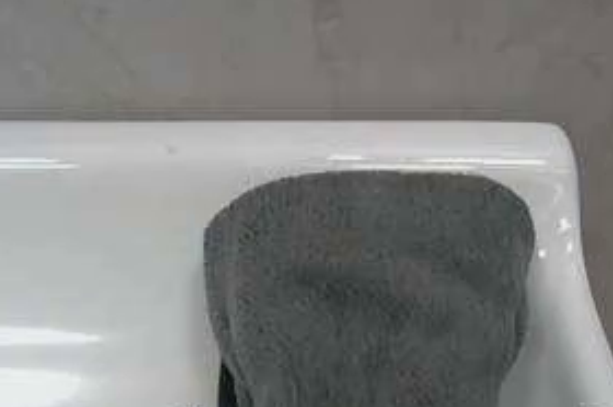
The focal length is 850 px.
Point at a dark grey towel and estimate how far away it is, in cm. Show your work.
Location: (375, 327)
Edge pixels: (216, 339), (525, 337)
Apparent size = sqrt((525 - 216)^2 + (339 - 337)^2) = 309 px
Real size: about 7.8 cm
Depth = focal length * real size / apparent size = 850 * 7.8 / 309 = 21.5 cm
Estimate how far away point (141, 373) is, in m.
0.248
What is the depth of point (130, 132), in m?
0.259
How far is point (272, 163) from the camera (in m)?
0.257
